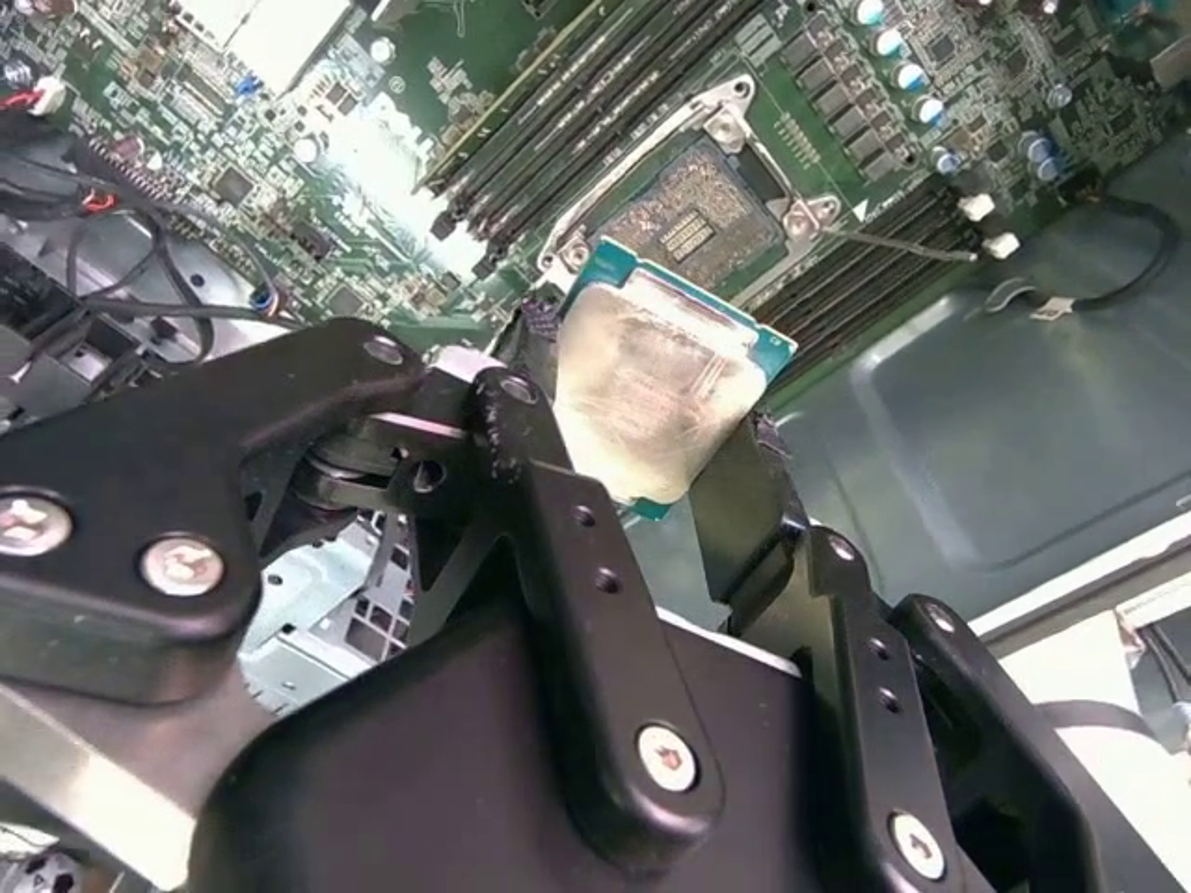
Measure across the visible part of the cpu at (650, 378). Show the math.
Real span ≈ 4.3 cm
Endpoints: (561, 308), (726, 438)
Span in the image = sqrt((726 - 561)^2 + (438 - 308)^2) = 210 px
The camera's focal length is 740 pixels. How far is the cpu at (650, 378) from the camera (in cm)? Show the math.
Distance from the camera = focal length * real span / span in the image = 740 * 4.3 / 210 = 15.2 cm
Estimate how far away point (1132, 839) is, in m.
0.084
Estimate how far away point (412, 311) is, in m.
0.307
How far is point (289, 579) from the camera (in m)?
0.281
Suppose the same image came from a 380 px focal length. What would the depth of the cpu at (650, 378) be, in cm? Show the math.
Distance from the camera = focal length * real span / span in the image = 380 * 4.3 / 210 = 7.8 cm
